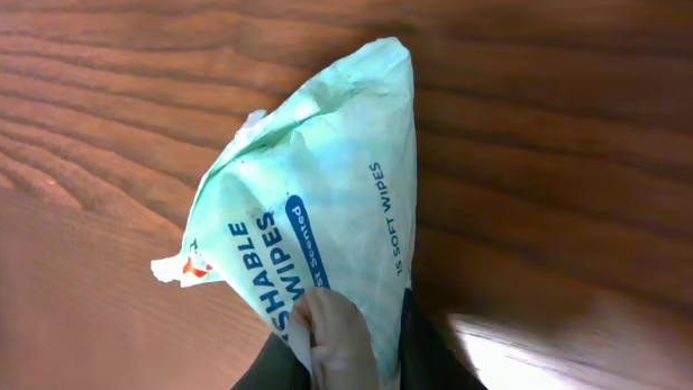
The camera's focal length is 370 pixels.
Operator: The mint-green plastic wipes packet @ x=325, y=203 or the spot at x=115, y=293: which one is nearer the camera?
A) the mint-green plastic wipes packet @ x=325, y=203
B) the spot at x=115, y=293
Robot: A
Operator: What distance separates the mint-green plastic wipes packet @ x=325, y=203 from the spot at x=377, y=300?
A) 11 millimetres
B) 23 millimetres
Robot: B
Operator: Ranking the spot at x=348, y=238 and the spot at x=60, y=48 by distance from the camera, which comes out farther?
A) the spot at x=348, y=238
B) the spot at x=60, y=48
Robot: B
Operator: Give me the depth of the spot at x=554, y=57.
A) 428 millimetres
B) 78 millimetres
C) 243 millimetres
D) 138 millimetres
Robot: B
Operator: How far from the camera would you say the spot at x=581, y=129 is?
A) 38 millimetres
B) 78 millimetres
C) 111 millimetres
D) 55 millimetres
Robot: B
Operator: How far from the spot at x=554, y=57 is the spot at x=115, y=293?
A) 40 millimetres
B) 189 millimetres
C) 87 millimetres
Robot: B
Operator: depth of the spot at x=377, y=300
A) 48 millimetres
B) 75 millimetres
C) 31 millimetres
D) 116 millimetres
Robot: B
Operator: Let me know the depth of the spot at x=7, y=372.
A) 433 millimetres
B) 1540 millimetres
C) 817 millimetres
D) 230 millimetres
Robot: D
